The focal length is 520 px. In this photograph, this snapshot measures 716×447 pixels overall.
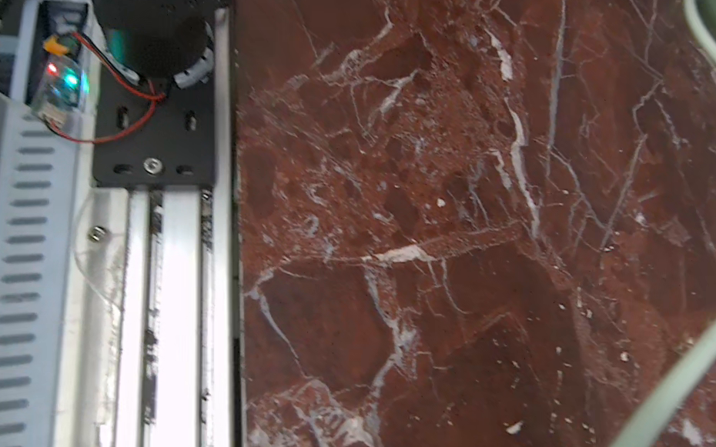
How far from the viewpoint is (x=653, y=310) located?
0.412m

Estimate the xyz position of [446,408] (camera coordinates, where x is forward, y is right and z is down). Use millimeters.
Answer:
(358, 63, 120)

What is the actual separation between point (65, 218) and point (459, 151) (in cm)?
27.5

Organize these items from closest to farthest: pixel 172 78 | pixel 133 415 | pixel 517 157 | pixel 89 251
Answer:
1. pixel 133 415
2. pixel 89 251
3. pixel 172 78
4. pixel 517 157

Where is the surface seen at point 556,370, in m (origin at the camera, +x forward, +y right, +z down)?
(0.380, 0.153, 0.106)

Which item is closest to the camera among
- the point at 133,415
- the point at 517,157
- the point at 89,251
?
the point at 133,415

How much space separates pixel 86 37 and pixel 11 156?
90 millimetres

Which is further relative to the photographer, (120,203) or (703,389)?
(703,389)

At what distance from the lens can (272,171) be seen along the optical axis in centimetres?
39.4

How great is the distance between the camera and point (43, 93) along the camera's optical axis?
0.367 meters

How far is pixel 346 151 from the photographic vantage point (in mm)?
410

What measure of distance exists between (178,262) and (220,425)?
0.324 ft

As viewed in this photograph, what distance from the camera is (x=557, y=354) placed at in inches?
15.16

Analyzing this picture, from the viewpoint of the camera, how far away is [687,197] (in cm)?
46.1

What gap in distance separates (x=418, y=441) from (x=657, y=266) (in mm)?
260

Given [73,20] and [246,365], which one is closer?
[246,365]

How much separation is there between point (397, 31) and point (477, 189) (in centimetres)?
15.2

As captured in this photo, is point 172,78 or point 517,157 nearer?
point 172,78

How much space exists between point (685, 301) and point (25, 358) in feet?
1.576

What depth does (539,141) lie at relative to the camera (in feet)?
1.471

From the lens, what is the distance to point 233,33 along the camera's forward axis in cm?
42.7

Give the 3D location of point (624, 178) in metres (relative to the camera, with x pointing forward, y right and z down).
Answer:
(0.453, 0.252, -0.039)

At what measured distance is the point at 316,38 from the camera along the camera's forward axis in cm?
44.0
